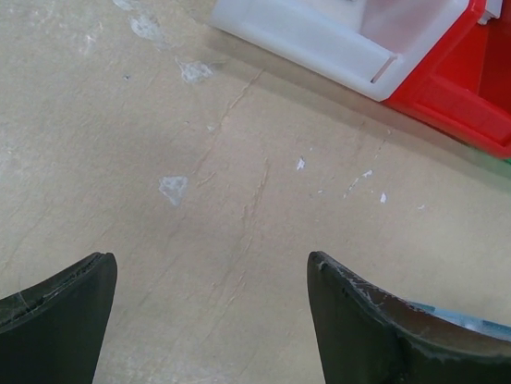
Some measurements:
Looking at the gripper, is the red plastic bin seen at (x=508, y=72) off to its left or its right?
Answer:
right
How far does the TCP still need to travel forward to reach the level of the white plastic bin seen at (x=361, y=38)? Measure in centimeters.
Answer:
12.9cm
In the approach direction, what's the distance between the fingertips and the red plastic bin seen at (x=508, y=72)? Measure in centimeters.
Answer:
18.5cm
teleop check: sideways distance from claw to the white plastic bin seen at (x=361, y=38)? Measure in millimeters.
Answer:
right: 80mm
